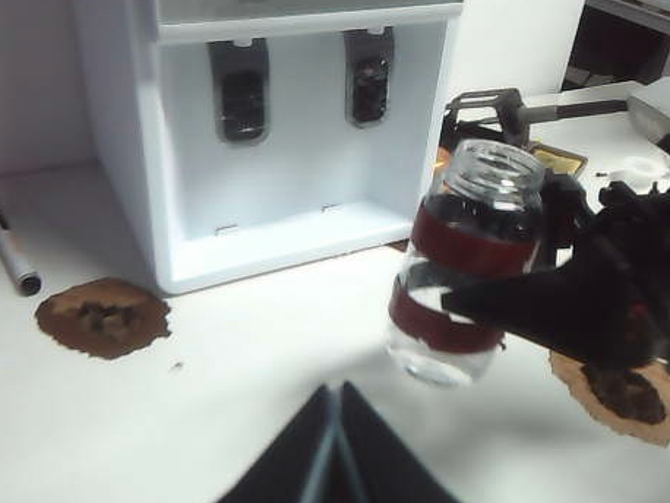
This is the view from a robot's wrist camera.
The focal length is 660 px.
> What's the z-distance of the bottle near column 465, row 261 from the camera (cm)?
32 centimeters
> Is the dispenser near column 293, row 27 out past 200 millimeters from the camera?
yes
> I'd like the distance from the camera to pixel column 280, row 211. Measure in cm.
61 centimeters
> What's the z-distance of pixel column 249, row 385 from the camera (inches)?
19 inches
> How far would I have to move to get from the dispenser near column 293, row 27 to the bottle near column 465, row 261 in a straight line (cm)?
21 centimeters
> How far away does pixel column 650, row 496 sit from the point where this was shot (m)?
0.42 meters
